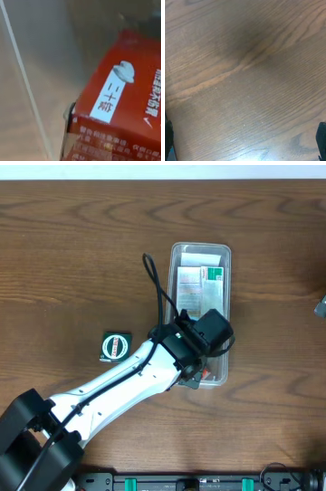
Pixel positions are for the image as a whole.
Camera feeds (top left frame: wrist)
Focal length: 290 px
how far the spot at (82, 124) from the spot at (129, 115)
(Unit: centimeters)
1.4 cm.
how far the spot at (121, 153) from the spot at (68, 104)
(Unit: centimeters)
8.3 cm.
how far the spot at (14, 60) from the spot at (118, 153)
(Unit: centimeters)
9.8 cm.
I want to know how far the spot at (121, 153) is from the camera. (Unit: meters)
0.079 m.
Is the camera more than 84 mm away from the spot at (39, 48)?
Yep.
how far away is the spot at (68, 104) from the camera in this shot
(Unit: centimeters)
15.9 cm.
